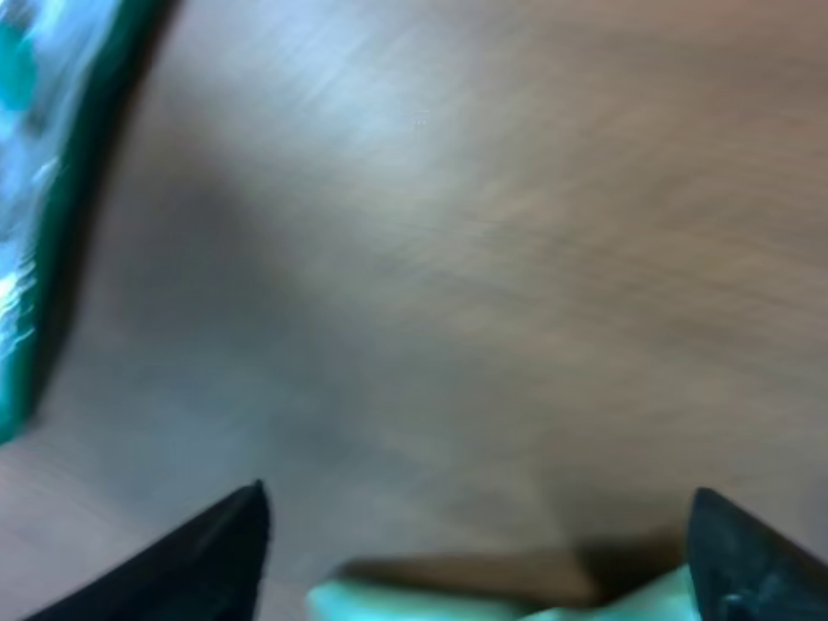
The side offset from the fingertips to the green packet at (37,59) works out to 13.8 cm left.
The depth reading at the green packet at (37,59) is 17.2 cm.
